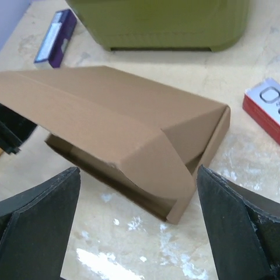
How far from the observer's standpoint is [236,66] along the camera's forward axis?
423mm

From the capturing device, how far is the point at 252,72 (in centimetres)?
40.7

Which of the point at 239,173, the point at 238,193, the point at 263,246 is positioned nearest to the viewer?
the point at 263,246

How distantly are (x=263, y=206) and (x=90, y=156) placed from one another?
38.2 cm

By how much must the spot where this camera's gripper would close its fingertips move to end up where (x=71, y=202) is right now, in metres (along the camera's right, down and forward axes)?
(-0.037, 0.016, -0.019)

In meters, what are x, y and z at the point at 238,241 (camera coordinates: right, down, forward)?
(0.037, 0.038, 0.085)

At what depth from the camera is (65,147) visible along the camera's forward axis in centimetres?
44.7

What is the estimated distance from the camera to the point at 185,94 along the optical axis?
345 millimetres

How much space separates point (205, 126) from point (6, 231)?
0.253m

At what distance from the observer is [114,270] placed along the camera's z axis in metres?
0.339

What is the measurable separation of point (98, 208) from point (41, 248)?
0.310m

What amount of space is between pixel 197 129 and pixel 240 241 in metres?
0.195

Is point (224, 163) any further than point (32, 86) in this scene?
Yes

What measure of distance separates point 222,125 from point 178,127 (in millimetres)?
113

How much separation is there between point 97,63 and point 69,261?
0.423m

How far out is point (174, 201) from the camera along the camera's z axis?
1.148 ft

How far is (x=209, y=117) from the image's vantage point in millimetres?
285

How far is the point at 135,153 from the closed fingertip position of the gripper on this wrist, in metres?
0.022

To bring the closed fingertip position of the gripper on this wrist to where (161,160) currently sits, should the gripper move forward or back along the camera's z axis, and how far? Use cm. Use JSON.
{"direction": "forward", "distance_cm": 4.3}

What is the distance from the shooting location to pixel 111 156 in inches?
6.33

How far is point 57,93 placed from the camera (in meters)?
0.247

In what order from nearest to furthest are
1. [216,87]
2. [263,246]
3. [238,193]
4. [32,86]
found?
[263,246] → [238,193] → [32,86] → [216,87]

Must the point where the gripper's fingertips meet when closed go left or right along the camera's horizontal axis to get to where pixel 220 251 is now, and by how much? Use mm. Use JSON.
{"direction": "right", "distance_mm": 39}

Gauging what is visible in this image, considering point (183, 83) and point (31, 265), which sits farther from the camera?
point (183, 83)

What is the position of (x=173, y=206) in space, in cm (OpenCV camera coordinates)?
(4.7, 9.1, 31.3)

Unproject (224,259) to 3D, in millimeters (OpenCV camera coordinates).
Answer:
(37, 53, 100)

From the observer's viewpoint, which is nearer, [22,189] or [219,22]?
[219,22]
